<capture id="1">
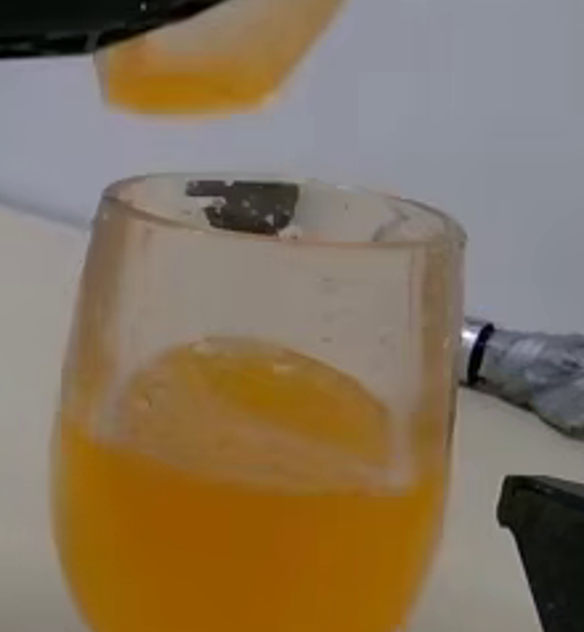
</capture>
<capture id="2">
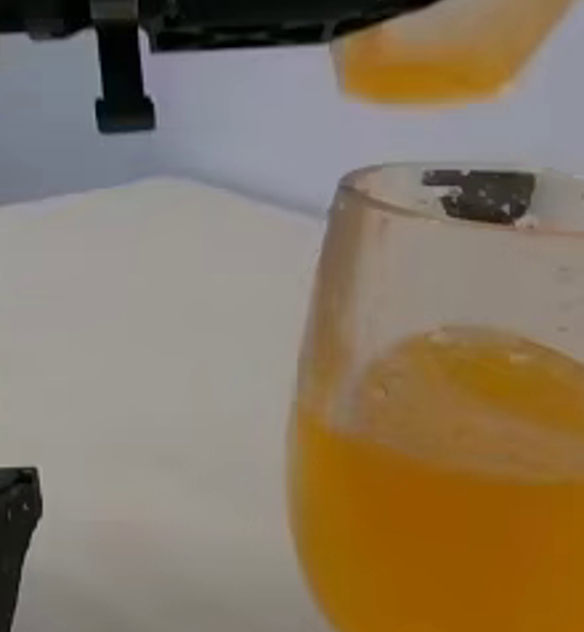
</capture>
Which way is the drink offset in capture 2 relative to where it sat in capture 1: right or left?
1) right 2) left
1
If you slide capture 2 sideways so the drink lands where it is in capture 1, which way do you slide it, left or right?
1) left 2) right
1
